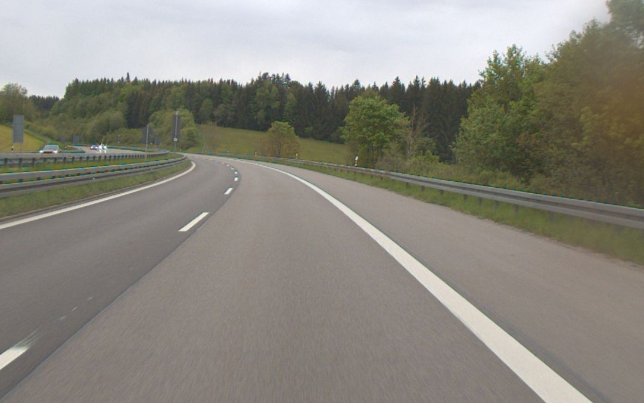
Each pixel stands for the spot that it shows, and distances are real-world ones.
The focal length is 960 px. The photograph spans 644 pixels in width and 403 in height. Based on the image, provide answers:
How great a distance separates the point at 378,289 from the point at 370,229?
358 inches

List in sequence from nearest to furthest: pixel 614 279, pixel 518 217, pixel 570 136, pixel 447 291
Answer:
pixel 447 291
pixel 614 279
pixel 518 217
pixel 570 136

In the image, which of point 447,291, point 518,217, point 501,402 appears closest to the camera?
point 501,402

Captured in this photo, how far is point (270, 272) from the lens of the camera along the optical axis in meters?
12.7

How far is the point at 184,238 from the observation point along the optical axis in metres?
18.0

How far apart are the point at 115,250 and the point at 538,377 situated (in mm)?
9950

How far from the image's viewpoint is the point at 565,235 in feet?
58.9

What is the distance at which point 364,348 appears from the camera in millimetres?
7710

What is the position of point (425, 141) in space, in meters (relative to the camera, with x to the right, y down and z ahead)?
(8.62, -4.72, 79.66)

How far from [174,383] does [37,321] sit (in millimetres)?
2817

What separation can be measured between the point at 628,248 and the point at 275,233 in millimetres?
6766

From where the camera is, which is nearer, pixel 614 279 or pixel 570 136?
pixel 614 279

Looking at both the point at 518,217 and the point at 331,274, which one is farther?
the point at 518,217

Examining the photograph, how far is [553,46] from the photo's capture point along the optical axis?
4376 cm

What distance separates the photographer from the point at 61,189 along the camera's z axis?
28.9 metres

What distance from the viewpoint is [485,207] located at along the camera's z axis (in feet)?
86.0

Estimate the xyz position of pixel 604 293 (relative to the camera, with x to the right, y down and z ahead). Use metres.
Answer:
(3.23, 1.00, 11.11)

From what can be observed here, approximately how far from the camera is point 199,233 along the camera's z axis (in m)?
18.7

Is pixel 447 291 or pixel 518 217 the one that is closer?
pixel 447 291

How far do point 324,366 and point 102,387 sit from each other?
1602mm

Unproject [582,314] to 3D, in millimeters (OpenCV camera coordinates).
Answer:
(2568, 1056, 9545)

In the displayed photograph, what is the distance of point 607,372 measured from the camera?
699cm

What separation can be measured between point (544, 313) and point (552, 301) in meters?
0.91
